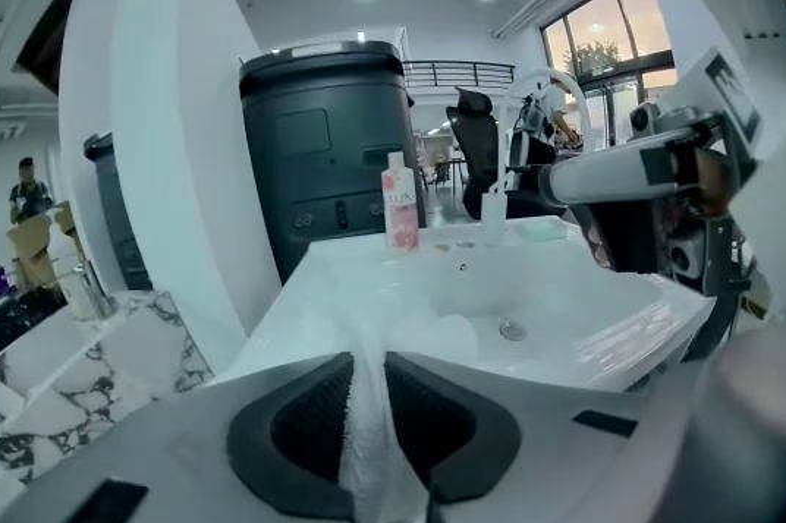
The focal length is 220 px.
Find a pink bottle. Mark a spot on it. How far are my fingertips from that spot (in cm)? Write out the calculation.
Where the fingertips would meet: pixel (379, 346), depth ≈ 11.0 cm
Pink bottle: pixel (398, 185), depth ≈ 43.2 cm
Forward = object depth - fingertip depth = 43.2 - 11.0 = 32.2 cm
Right of the fingertips ≈ 6.0 cm
Down from the fingertips ≈ -17.2 cm
Straight-line distance = √(forward² + right² + down²) = √(32.2² + 6.0² + (-17.2)²) = 37.0 cm
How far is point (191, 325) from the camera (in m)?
0.422
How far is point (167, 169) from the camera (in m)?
0.308
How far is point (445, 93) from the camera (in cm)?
493.1
